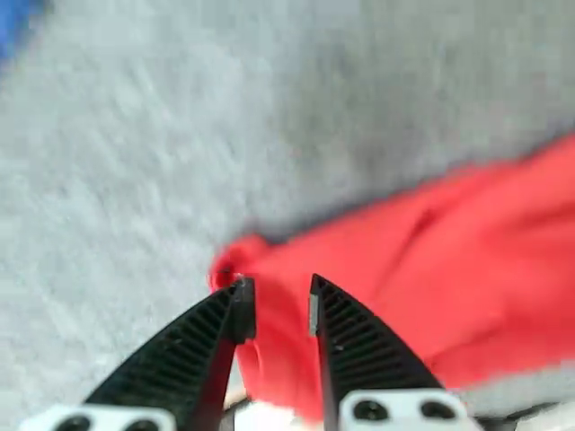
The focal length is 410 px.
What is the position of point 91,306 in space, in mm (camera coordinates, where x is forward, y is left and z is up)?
(197, 89, -46)

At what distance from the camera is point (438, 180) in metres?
0.158

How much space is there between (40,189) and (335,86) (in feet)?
0.366

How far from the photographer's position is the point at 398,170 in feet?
0.504

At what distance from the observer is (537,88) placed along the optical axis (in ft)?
0.444

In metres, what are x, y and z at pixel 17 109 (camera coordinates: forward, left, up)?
(0.130, 0.082, 0.033)

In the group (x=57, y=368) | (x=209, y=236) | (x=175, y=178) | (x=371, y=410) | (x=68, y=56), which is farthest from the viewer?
(x=57, y=368)

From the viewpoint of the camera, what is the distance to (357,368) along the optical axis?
0.286ft

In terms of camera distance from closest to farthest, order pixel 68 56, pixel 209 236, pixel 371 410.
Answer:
pixel 371 410, pixel 68 56, pixel 209 236

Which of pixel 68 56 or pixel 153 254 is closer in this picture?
pixel 68 56

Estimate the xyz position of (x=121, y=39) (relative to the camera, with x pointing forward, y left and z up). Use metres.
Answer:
(0.118, 0.045, 0.050)

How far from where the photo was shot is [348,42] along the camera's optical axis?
12.2cm

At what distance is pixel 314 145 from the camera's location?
0.474 feet

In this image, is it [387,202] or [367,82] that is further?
[387,202]

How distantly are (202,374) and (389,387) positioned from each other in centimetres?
3.8

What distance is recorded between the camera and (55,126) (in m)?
0.134

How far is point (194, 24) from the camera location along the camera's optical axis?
11.6cm

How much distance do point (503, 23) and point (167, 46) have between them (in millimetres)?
99

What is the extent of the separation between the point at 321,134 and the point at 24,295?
0.508ft

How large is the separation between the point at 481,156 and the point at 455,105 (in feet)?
0.086

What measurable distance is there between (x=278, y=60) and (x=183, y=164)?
50 millimetres

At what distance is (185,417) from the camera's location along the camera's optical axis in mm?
76
